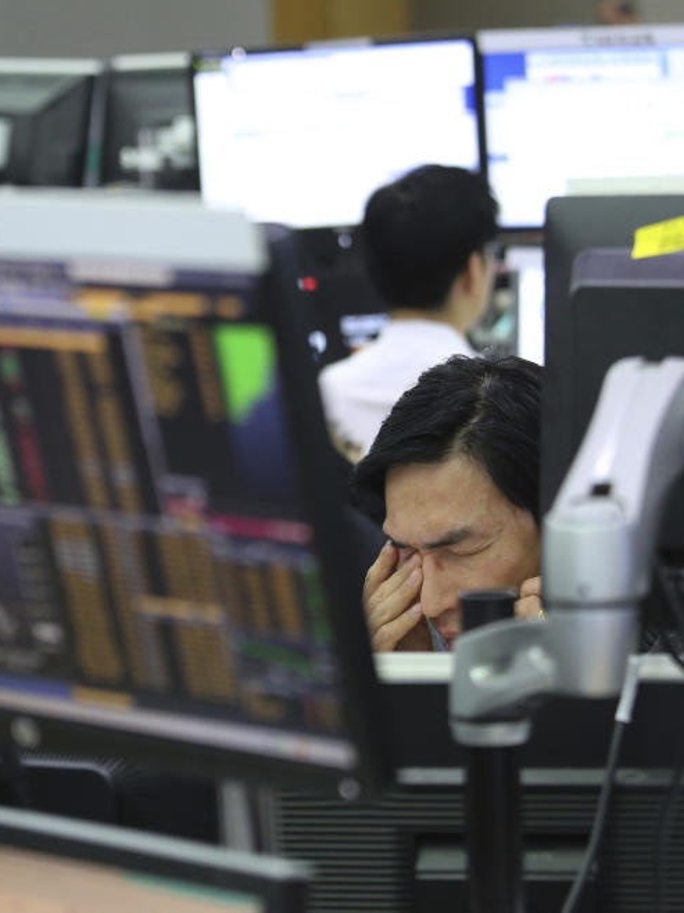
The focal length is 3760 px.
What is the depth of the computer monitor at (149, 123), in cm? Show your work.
Edge pixels: (149, 54), (149, 189)
True span ≈ 29.5 cm
Span in pixels = 189 - 54 = 135 px
Distance = focal length * true span / span in pixels = 3760 * 29.5 / 135 = 821.6 cm
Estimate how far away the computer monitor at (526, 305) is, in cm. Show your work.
Edge pixels: (524, 246), (528, 360)
True span ≈ 20.5 cm
Span in pixels = sqrt((528 - 524)^2 + (360 - 246)^2) = 114 px
Distance = focal length * true span / span in pixels = 3760 * 20.5 / 114 = 676.1 cm
